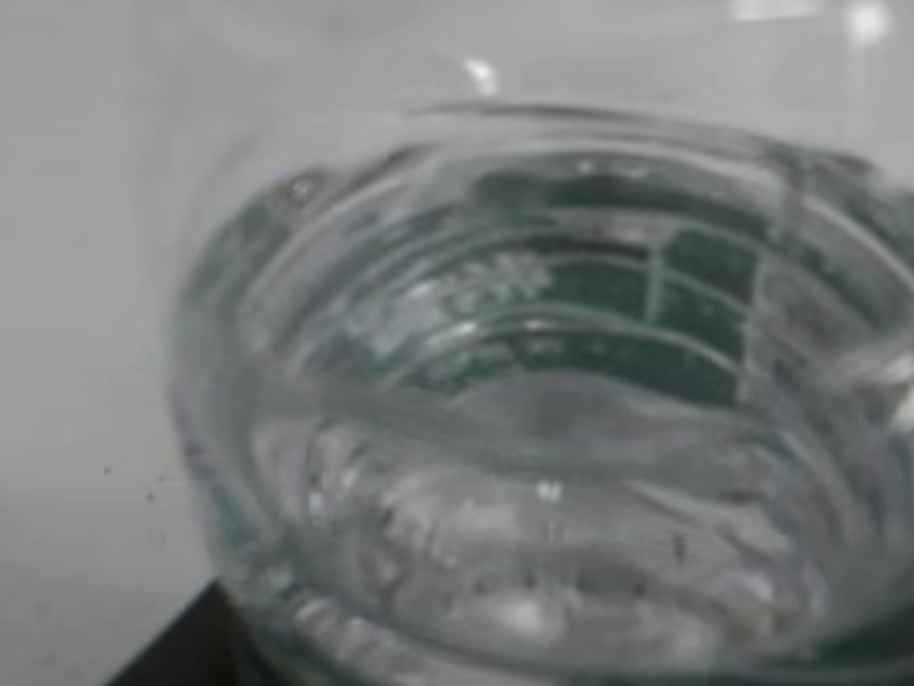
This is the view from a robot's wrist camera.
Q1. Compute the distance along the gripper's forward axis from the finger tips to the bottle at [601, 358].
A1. 9.0 centimetres

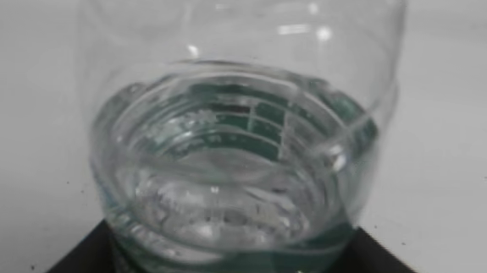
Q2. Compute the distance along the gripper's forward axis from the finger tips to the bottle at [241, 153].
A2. 8.0 centimetres

